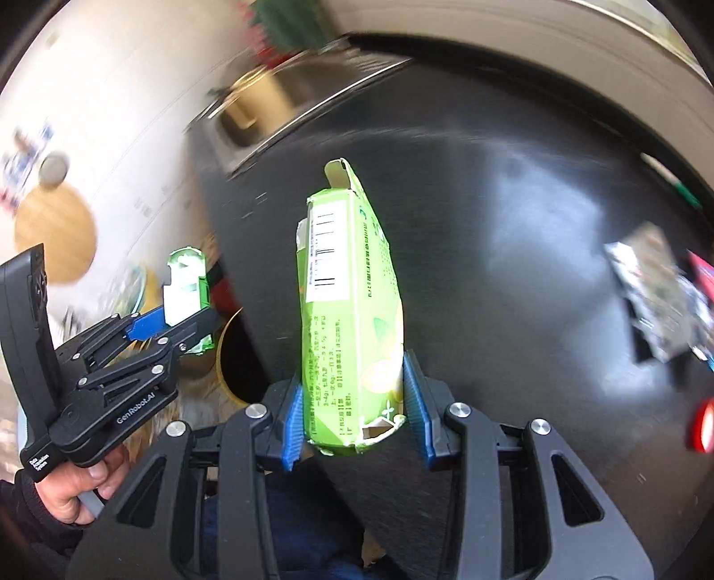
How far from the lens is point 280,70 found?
607mm

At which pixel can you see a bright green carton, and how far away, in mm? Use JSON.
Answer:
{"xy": [349, 321], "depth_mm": 99}

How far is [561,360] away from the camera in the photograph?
0.15 m

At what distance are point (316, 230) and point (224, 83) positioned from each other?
1.04 m

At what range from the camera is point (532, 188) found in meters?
0.21

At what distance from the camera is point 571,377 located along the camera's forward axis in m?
0.15

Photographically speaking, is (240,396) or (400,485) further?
(240,396)

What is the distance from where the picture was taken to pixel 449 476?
0.15 metres

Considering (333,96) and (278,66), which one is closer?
(333,96)

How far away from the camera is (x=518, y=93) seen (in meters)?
0.27

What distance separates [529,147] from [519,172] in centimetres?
4.9

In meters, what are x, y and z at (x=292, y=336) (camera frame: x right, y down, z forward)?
(-0.058, 0.038, 0.236)

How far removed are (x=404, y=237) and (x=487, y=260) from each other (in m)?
0.07

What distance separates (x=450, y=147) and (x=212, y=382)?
4.568ft

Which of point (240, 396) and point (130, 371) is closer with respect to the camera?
point (130, 371)

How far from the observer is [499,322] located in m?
0.18

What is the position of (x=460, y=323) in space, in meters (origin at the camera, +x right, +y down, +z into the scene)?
(0.075, 0.023, 0.193)

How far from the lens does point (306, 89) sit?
22.84 inches
